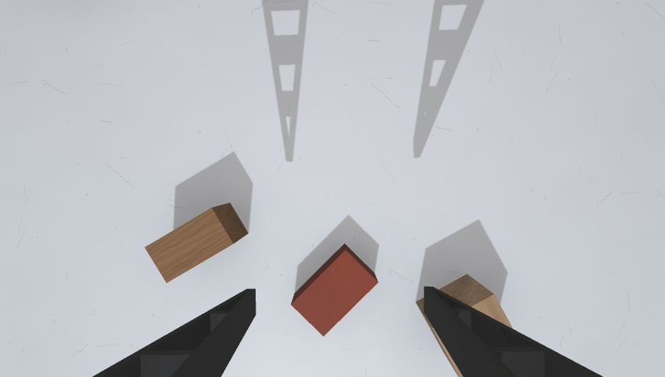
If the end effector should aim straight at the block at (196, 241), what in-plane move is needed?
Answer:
7.8 cm to the left and 1.9 cm up
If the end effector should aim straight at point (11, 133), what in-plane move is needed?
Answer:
20.9 cm to the left and 8.2 cm up
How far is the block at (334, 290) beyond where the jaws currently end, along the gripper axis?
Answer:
About 4.9 cm
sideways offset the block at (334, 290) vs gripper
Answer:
0.3 cm to the left
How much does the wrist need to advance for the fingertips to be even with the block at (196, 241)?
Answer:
About 3.5 cm
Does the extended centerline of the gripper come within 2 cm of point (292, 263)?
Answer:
No
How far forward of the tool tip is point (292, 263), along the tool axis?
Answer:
About 6.7 cm
